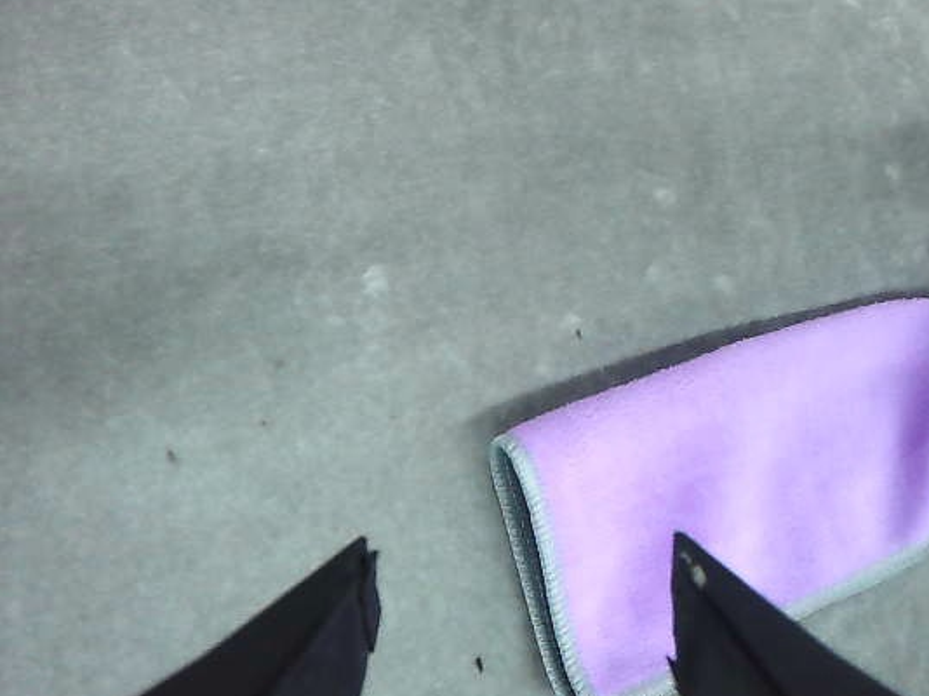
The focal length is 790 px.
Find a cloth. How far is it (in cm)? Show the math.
Position in the image: (806, 448)
Edge pixels: (725, 346), (827, 601)
Size in the image = sqrt((827 - 725)^2 + (601 - 346)^2) = 275 px
True size ≈ 11.6 cm
Depth = focal length * true size / size in the image = 790 * 11.6 / 275 = 33.3 cm
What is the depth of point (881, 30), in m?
0.39
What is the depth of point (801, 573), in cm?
32.4
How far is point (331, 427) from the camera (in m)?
0.27
